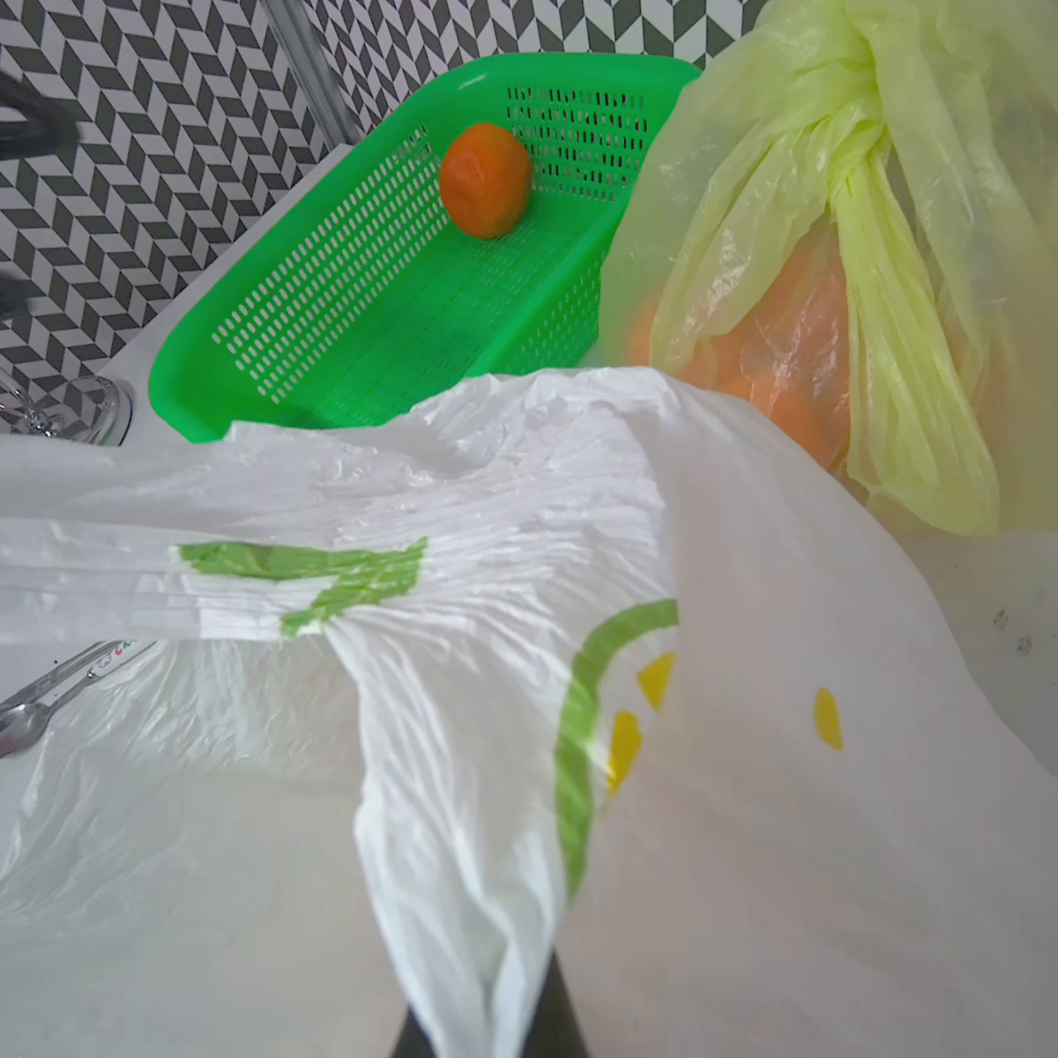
Would the centre of the photo get closer to the yellow-green plastic bag at (x=999, y=148) if the yellow-green plastic bag at (x=999, y=148) were nudged slightly rightward?
no

In photo terms, if a rope tied to the yellow-green plastic bag at (x=999, y=148) is pulled rightwards, does the yellow-green plastic bag at (x=999, y=148) move away from the centre or toward the centre?
away from the centre

